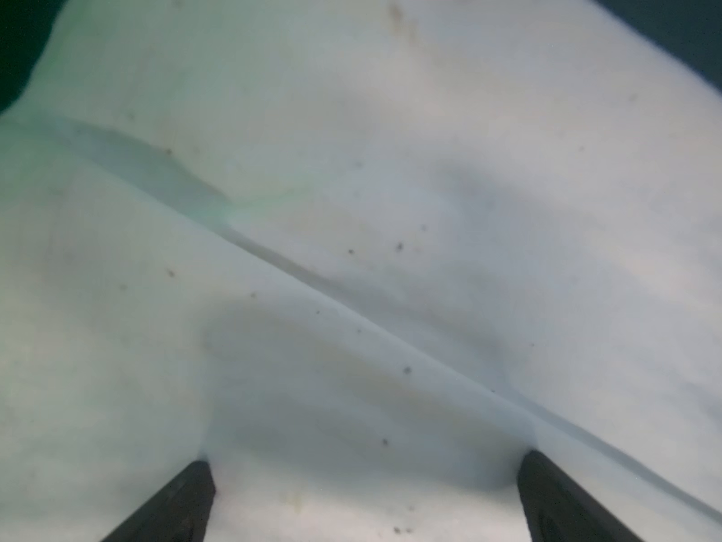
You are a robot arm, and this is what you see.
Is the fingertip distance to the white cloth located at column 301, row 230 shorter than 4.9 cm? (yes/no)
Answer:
No
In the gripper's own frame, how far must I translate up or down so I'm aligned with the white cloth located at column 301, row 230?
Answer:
6.0 cm up
